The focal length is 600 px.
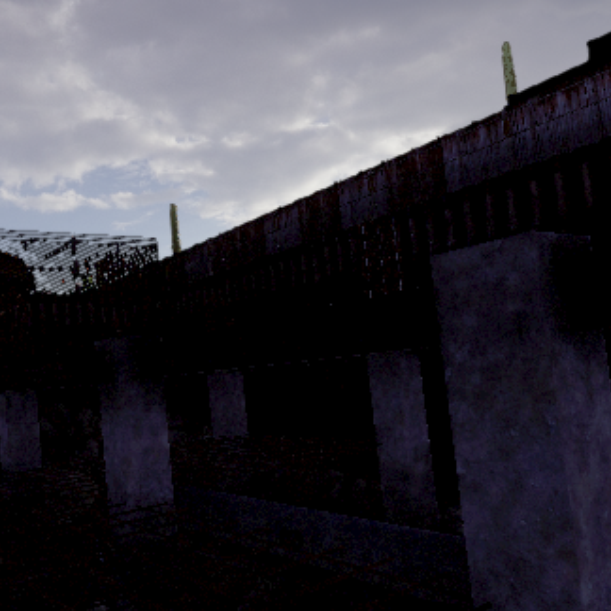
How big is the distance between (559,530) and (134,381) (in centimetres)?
503

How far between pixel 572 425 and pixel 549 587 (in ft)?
2.73

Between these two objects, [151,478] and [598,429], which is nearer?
[598,429]

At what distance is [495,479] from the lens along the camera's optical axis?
348cm

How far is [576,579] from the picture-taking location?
10.4 feet

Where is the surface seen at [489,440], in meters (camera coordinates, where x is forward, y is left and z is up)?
(3.51, -0.98, -0.75)

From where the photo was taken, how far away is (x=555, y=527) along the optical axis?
10.7ft

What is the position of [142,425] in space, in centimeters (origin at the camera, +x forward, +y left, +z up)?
(700, 198, -146)

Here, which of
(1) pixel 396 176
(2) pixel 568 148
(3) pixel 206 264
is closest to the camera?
(2) pixel 568 148

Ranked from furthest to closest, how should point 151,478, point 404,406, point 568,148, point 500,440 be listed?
point 568,148 > point 404,406 > point 151,478 > point 500,440

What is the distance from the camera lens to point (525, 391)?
3367mm

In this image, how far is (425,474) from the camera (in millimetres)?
10395

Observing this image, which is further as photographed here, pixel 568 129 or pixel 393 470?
pixel 568 129

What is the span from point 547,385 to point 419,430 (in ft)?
24.3

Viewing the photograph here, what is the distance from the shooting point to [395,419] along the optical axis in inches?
407

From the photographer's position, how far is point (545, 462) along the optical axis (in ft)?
10.8

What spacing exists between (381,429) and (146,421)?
476 centimetres

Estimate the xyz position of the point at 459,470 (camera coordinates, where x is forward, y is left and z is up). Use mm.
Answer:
(3638, -854, -961)

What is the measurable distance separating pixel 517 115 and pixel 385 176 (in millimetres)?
4196

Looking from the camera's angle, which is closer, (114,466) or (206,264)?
(114,466)

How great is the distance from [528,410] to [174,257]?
26.8m

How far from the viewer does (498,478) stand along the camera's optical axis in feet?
11.4

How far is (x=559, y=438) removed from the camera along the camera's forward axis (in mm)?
3243
